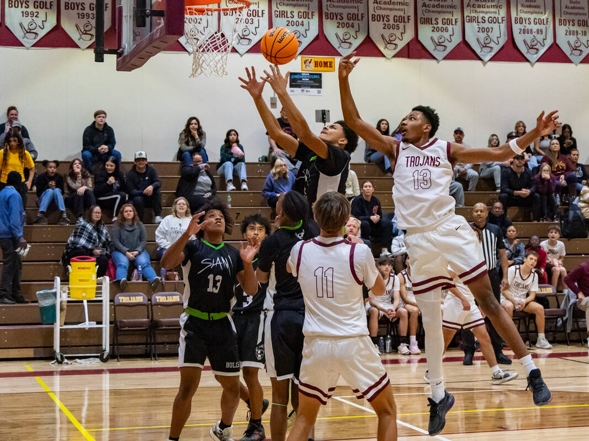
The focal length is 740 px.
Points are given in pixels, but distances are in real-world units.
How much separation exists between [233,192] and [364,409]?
7713 mm

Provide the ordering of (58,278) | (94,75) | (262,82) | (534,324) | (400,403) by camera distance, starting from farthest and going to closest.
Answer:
(94,75)
(534,324)
(58,278)
(400,403)
(262,82)

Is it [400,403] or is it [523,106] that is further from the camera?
[523,106]

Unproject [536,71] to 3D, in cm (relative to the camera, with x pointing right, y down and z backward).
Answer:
(587, -361, -1791)

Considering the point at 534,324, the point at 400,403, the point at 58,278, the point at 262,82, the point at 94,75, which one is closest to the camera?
the point at 262,82

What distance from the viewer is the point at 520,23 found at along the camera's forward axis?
57.6 feet

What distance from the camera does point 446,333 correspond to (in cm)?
762

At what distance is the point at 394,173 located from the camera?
509cm

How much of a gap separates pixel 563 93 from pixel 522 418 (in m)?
13.4

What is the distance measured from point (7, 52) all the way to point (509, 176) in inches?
416

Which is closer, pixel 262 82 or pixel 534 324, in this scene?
pixel 262 82

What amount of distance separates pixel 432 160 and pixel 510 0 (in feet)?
46.1

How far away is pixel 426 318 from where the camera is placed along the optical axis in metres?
5.02

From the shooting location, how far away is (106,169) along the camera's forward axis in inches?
527

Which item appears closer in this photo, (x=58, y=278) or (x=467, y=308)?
(x=467, y=308)

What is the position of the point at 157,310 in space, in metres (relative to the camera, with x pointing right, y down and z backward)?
(-2.06, 1.36, -11.14)

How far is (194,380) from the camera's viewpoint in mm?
5037

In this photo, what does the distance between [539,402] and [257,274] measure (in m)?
1.97

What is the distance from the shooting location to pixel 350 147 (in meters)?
5.41

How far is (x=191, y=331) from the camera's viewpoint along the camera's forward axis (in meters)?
5.15

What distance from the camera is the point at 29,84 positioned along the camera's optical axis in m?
15.5

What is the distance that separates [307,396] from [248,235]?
147 centimetres

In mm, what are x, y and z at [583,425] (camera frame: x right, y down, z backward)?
(2349, 1666, -5990)
